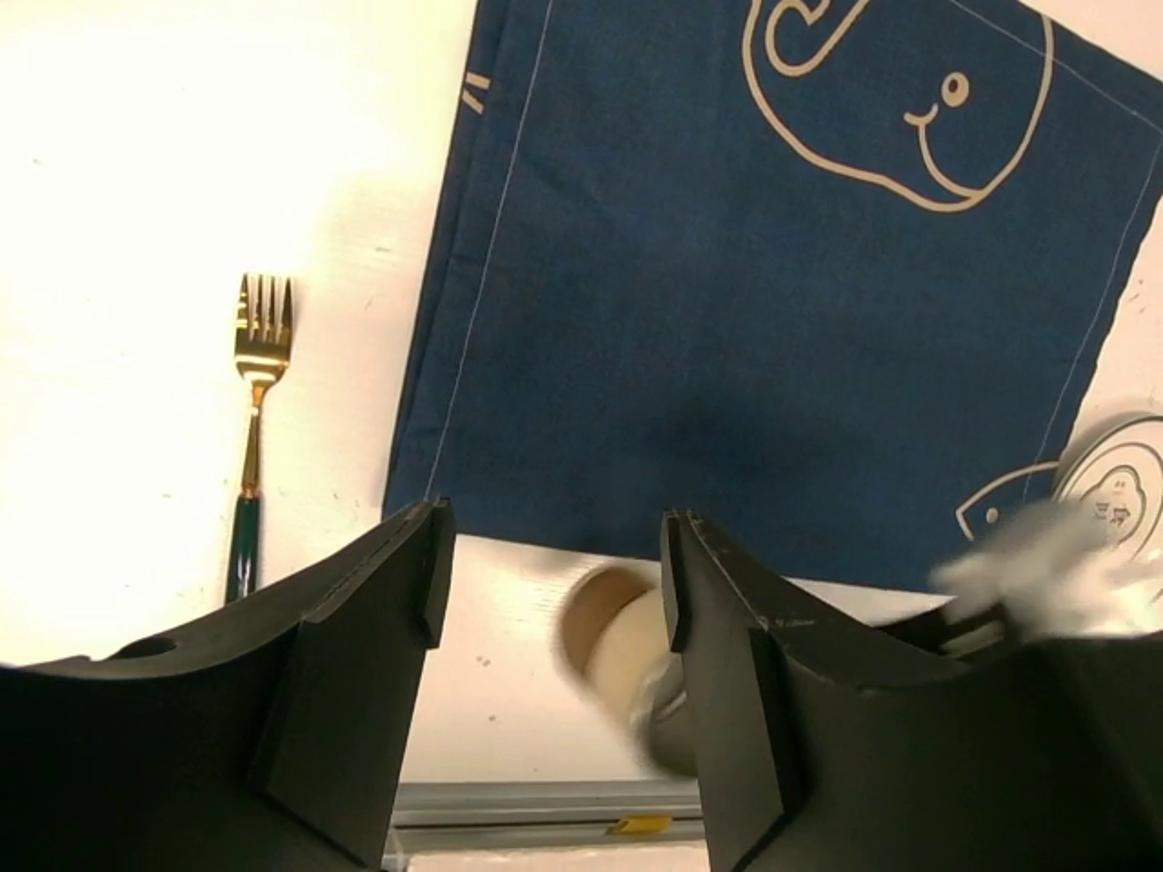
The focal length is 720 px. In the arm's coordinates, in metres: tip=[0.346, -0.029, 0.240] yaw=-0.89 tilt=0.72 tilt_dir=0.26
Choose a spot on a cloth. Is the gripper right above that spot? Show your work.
Cloth: pixel (782, 262)
Going straight down, the gripper lands at: (418, 375)
Gap right in the picture ≈ 0.204 m
Gap up in the picture ≈ 0.058 m
Picture right, in the arm's axes = (cos(yaw), sin(yaw)) = (cos(-0.89), sin(-0.89)) = (0.629, -0.777)
Picture up, in the arm's axes = (-sin(yaw), cos(yaw)) = (0.777, 0.629)
Move = gap right * picture right + gap up * picture up = 0.204 * (0.629, -0.777) + 0.058 * (0.777, 0.629) = (0.173, -0.122) m
Goal = tip + move = (0.346, -0.029) + (0.173, -0.122) = (0.519, -0.151) m
Distance to move = sqrt(0.173^2 + (-0.122)^2) = 0.212 m
Lined up (within 0.02 m)? 0.212 >= 0.02, so no
